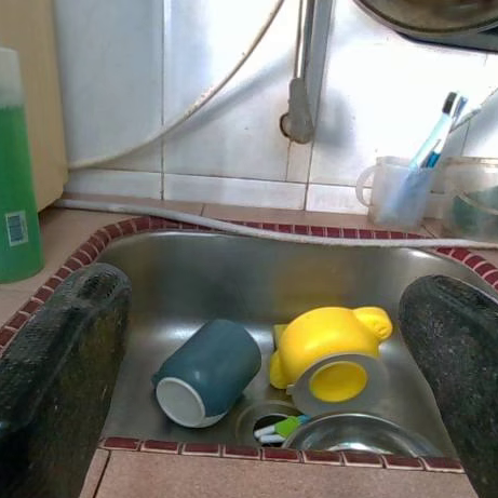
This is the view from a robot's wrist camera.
A crop window starts centred on the image; to move it farther from the yellow cup at (326, 351), should it slide right or left?
Answer:
Left.
The arm nudges the dark teal cup at (209, 371) directly toward the yellow cup at (326, 351). In which image direction does the dark teal cup at (209, 371) move, left or right?
Answer:
Right.
